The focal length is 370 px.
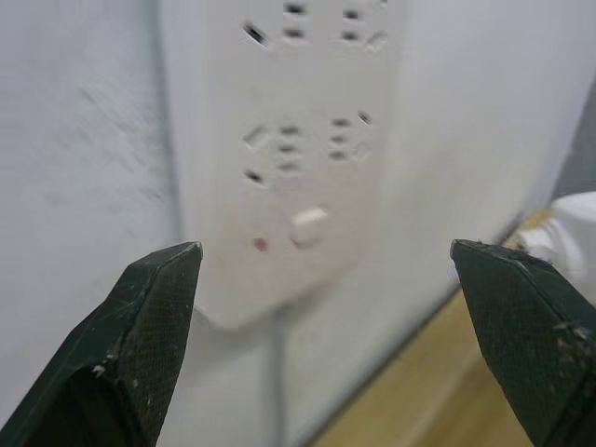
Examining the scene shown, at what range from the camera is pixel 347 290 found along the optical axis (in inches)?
10.11

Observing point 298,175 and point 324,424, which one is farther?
point 324,424

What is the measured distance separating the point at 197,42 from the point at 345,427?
29.5 centimetres

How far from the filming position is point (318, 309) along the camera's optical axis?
0.24 m

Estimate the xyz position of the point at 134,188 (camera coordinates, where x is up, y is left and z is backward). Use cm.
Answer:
(1.1, 5.4, -12.3)

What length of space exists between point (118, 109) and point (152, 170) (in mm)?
22

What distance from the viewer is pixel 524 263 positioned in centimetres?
7.8

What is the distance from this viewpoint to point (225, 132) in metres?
0.11

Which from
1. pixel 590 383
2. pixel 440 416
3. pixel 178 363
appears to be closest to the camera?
pixel 590 383

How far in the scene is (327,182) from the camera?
6.00 inches

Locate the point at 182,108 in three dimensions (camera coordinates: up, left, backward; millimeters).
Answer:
(33, 33, -107)

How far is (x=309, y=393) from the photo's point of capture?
10.55 inches

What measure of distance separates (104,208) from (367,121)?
105 millimetres

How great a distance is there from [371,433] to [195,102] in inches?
11.09

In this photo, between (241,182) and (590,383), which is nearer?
(590,383)

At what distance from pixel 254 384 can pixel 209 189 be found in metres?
0.14

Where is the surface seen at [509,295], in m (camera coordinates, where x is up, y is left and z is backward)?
(-0.015, -0.044, -0.075)

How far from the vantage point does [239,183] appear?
12.5 cm

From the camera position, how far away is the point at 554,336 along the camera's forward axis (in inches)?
2.46

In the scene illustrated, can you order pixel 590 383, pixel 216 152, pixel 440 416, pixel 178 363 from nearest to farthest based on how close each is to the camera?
pixel 590 383 → pixel 178 363 → pixel 216 152 → pixel 440 416

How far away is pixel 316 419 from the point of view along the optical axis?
0.29 m

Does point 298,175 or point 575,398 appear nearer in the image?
point 575,398
